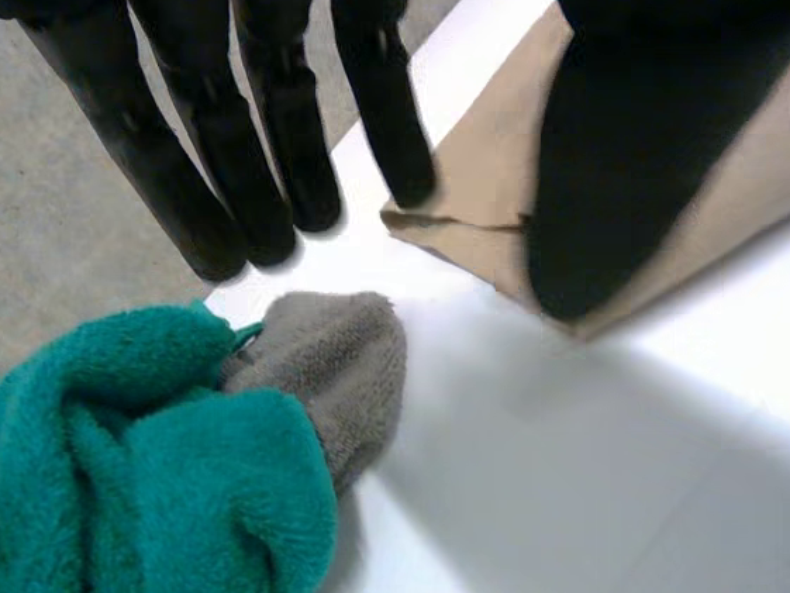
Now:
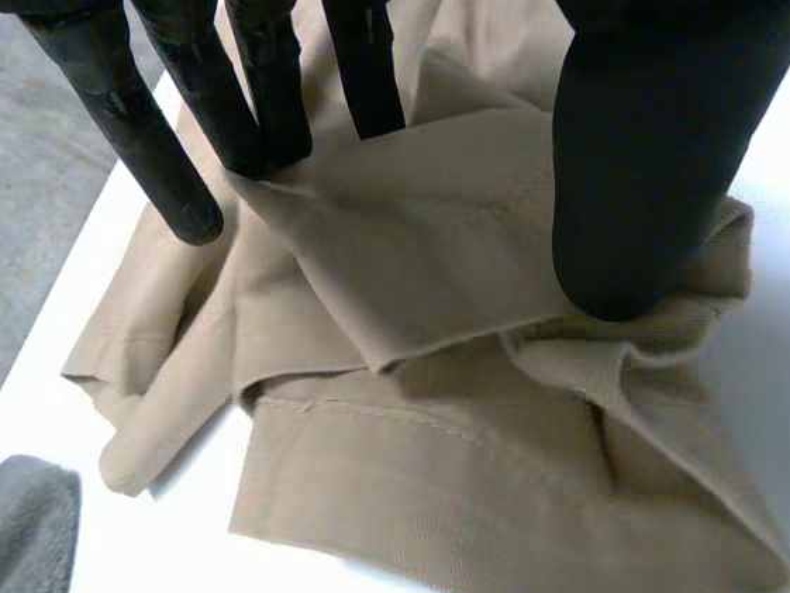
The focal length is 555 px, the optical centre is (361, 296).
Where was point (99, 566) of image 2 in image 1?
[469, 407]
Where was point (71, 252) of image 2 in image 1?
[346, 133]
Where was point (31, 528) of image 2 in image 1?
[355, 351]
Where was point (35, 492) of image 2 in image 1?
[366, 312]
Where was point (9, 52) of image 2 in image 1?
out of view
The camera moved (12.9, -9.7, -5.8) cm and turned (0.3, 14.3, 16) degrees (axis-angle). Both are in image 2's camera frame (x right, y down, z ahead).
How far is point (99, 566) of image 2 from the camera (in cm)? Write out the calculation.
In image 1: (469, 407)
Lens distortion: small
Without the rotation = (469, 407) rotated by (-0.3, -14.3, -16) degrees = (357, 393)
Parallax in x = 357 − 99 = 258 px
Pixels from centre = 357 − 361 = -4 px
Depth = (focal length × move right − pixels from centre × move ahead) / parallax = (555 × 12.9 − (-4) × (-5.8)) / 258 = (7159.5 − 23.2) / 258 = 7136.3 / 258 = 27.7 cm
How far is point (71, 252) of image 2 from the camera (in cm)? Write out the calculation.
In image 1: (346, 133)
Lens distortion: small
Without the rotation = (346, 133) rotated by (-0.3, -14.3, -16) degrees = (158, 159)
Parallax in y = 159 − 252 = -93 px
Pixels from centre = 159 − 296 = -137 px
Depth = (focal length × move down − pixels from centre × move ahead) / parallax = (555 × (-9.7) − (-137) × (-5.8)) / (-93) = (-5383.5 − 794.6) / (-93) = -6178.1 / (-93) = 66.4 cm
